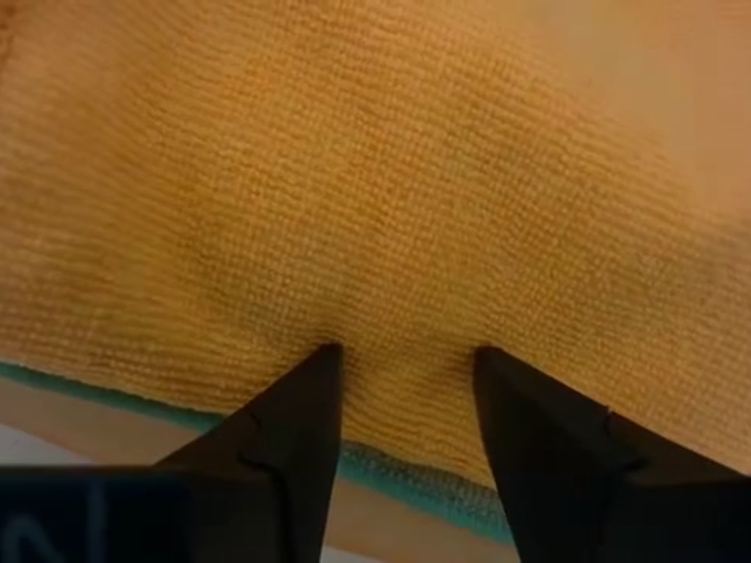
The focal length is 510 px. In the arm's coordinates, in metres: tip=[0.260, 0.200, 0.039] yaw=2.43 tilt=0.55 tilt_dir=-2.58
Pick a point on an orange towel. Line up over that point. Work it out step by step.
Orange towel: at (384, 186)
Going straight down, the gripper lands at: (418, 375)
Error right in the picture ≈ -0.010 m
Error up in the picture ≈ 0.038 m
Picture right, in the arm's axes = (cos(yaw), sin(yaw)) = (cos(2.43), sin(2.43)) = (-0.757, 0.653)
Picture up, in the arm's axes = (-sin(yaw), cos(yaw)) = (-0.653, -0.757)
Move = error right · picture right + error up · picture up = -0.010 · (-0.757, 0.653) + 0.038 · (-0.653, -0.757) = (-0.017, -0.035) m
Goal = tip + move = (0.260, 0.200) + (-0.017, -0.035) = (0.243, 0.165) m
Length of the move = √((-0.017)² + (-0.035)²) = 0.039 m
Lined up to begin with (within 0.02 m)? 0.039 ≥ 0.02, so no
